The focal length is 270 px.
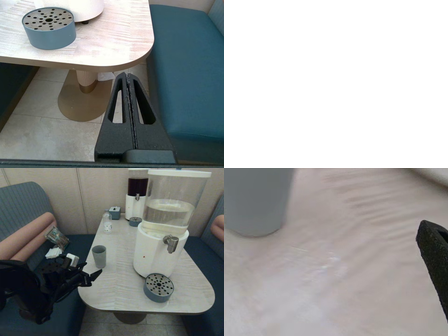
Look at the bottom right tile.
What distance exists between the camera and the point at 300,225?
10.31 inches

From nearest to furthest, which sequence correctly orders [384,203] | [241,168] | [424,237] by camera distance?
1. [424,237]
2. [241,168]
3. [384,203]

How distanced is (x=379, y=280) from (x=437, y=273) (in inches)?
4.82

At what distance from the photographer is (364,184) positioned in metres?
0.319

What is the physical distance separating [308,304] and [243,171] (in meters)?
0.109

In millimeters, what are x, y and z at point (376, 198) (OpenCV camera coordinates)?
(42, -58, 307)

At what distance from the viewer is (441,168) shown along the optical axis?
0.315 metres

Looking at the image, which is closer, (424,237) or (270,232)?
(424,237)

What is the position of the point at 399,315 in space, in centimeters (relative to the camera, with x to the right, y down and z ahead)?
(4.7, 4.8, 22.3)

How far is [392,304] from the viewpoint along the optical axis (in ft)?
0.747

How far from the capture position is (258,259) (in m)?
0.228

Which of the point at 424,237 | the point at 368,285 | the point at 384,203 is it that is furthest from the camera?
the point at 384,203

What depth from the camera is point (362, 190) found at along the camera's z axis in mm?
312

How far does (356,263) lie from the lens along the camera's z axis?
247 mm

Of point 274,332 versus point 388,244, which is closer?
point 274,332

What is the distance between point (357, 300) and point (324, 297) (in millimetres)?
26

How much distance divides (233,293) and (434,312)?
0.158 metres

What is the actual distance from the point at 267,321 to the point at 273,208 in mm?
90

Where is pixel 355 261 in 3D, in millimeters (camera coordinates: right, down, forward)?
(16, 8, 247)

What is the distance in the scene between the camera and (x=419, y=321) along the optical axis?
22.4 cm

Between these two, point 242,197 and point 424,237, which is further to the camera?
point 242,197

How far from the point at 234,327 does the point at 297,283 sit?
59 millimetres

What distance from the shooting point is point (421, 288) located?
0.797 feet
